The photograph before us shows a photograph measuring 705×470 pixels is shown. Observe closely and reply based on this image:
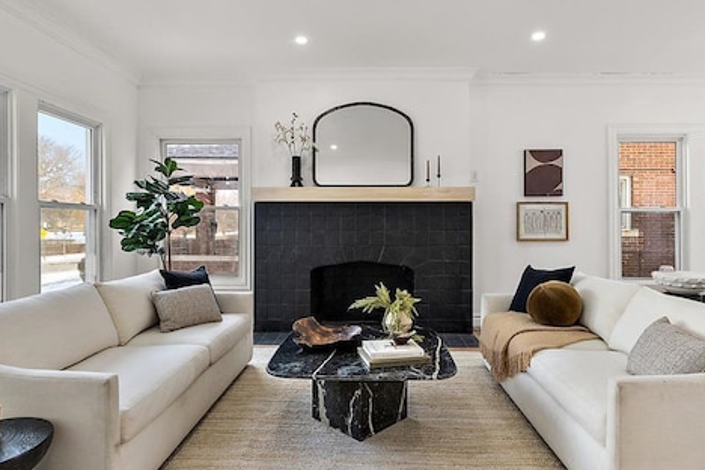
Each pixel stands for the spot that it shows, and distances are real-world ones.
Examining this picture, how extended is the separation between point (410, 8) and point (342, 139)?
1.70 meters

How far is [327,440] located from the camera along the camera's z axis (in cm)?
238

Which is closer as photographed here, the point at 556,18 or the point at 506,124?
the point at 556,18

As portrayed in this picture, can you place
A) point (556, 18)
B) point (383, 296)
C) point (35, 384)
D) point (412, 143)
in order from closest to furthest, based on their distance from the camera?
1. point (35, 384)
2. point (383, 296)
3. point (556, 18)
4. point (412, 143)

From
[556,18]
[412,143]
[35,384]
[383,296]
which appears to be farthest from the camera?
[412,143]

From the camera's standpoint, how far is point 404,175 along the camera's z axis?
461 cm

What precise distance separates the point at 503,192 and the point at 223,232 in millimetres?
3152

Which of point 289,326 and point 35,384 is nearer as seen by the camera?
point 35,384

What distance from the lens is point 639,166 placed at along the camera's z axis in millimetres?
4725

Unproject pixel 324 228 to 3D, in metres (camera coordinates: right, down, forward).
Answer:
(-0.27, -0.08, 4.62)

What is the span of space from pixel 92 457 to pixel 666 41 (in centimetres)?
489

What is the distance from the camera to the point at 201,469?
2147 millimetres

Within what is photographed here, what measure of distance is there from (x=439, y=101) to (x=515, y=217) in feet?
4.96

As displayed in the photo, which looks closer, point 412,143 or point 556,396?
point 556,396

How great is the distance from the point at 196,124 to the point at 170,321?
2.73 meters

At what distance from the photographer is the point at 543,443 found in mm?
2277

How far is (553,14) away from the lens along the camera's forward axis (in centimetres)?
323

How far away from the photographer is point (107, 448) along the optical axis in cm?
172

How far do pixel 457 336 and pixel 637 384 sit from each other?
289cm

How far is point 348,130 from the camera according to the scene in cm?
465

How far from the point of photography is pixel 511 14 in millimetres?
3244

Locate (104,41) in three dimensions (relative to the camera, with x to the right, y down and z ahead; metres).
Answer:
(-2.17, -1.71, 4.03)

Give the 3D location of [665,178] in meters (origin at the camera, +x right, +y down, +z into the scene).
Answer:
(3.51, -0.64, 4.71)
